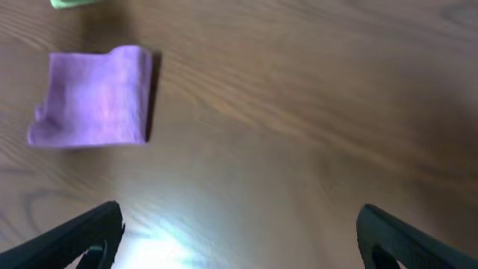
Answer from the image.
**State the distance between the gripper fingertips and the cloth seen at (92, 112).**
315 millimeters

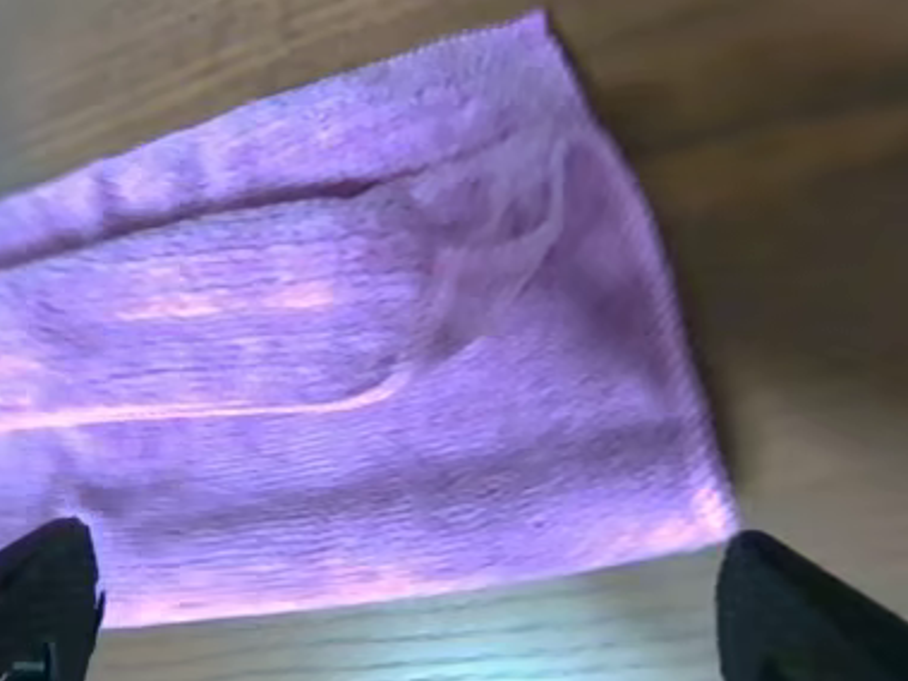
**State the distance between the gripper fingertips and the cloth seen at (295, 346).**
105 millimeters

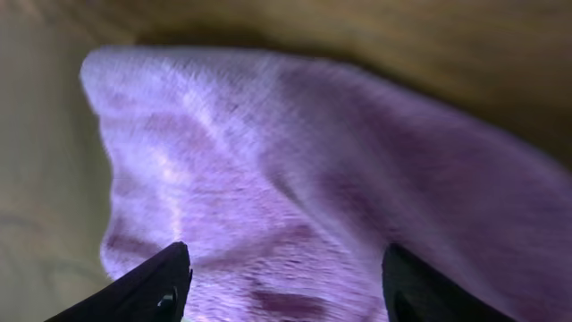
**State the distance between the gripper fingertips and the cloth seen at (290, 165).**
65 millimeters

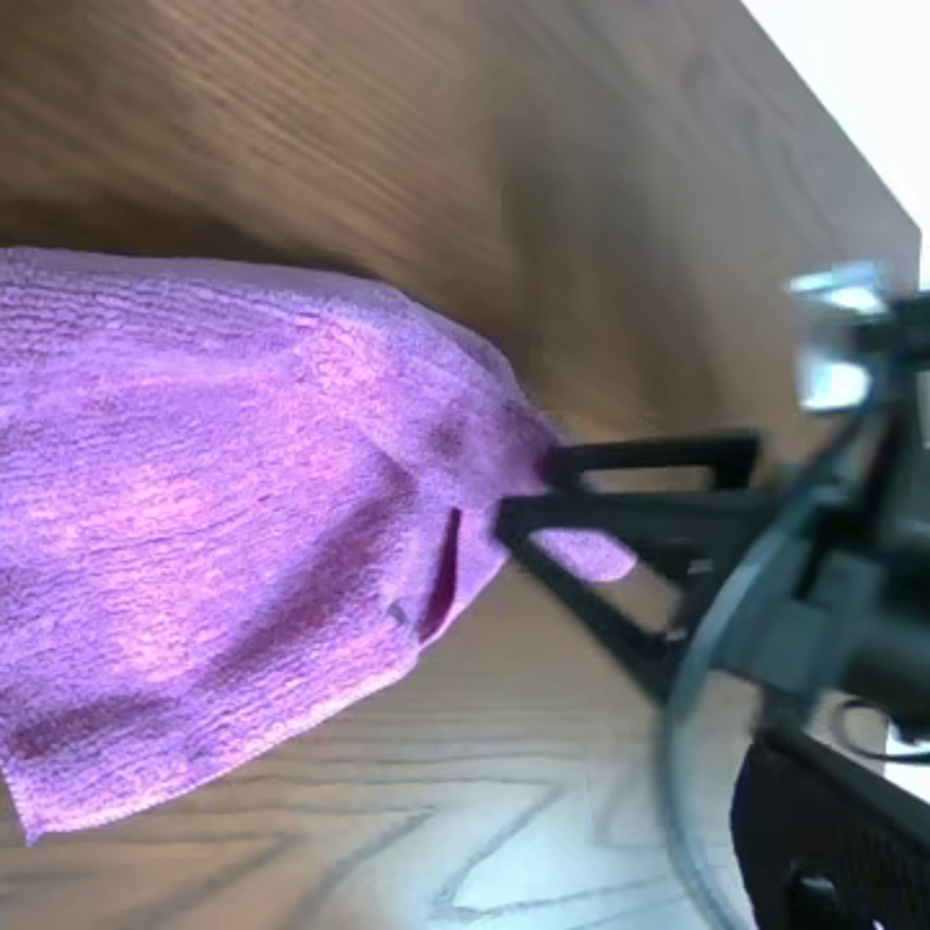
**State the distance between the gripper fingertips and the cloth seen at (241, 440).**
204 millimeters

